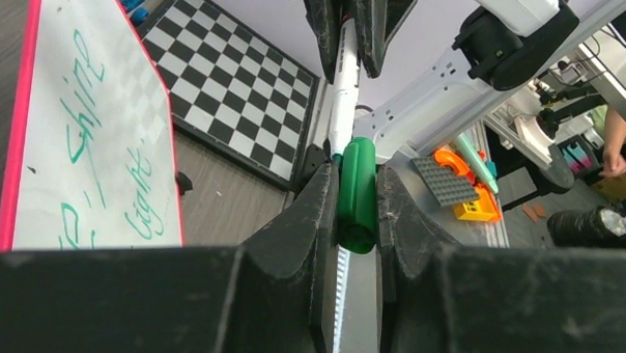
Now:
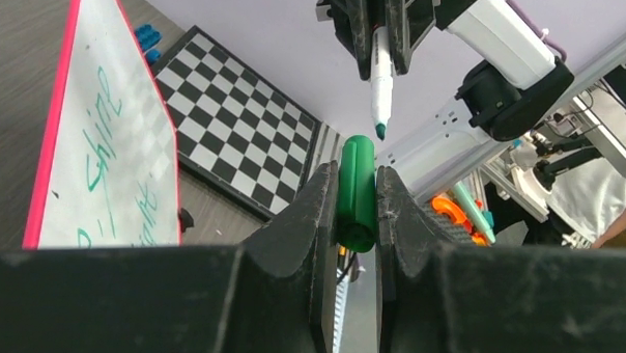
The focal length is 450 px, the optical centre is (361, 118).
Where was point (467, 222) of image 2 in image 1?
[470, 173]
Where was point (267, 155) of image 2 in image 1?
[265, 113]
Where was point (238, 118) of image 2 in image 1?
[233, 77]
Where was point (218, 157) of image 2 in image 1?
[214, 118]
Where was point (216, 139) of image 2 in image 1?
[211, 100]
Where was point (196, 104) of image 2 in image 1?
[188, 64]
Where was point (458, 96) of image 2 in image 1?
[456, 45]
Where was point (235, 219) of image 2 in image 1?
[235, 180]
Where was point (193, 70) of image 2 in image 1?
[183, 28]
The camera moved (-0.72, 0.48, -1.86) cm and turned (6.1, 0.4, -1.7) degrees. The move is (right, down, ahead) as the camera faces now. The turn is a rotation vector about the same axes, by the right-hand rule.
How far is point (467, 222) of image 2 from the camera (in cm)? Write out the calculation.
In image 1: (470, 173)
Lens distortion: small
Without the rotation = (470, 173) rotated by (-6.1, -0.4, 1.7) degrees = (466, 226)
Shift in y = 226 - 222 = 4 px, too small to triangulate
Estimated depth ≈ 107.5 cm
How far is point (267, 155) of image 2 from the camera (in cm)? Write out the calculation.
In image 1: (265, 113)
Lens distortion: small
Without the rotation = (265, 113) rotated by (-6.1, -0.4, 1.7) degrees = (261, 158)
Shift in x = 261 - 267 = -6 px, too small to triangulate
Estimated depth ≈ 76.3 cm
